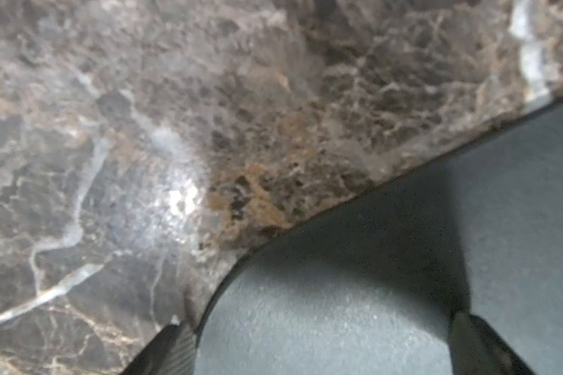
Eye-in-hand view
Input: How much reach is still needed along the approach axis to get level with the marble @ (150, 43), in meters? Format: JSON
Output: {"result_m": 0.017}
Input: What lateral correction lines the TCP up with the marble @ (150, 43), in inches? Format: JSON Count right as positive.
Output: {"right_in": -1.5}
